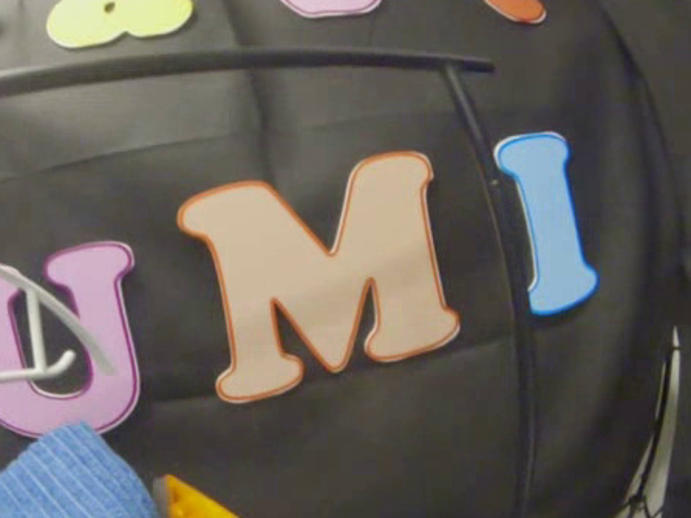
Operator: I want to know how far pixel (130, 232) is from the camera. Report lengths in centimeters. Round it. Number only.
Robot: 57
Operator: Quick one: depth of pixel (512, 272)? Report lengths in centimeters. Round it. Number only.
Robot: 39
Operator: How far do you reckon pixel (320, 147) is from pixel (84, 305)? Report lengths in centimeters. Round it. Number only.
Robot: 39
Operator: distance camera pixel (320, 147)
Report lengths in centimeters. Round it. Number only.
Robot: 65
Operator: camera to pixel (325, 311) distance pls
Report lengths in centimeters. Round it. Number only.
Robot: 63
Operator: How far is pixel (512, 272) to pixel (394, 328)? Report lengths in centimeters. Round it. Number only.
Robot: 29
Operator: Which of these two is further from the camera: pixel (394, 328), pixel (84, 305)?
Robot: pixel (394, 328)
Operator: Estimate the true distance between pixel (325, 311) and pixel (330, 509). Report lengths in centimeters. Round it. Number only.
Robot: 31
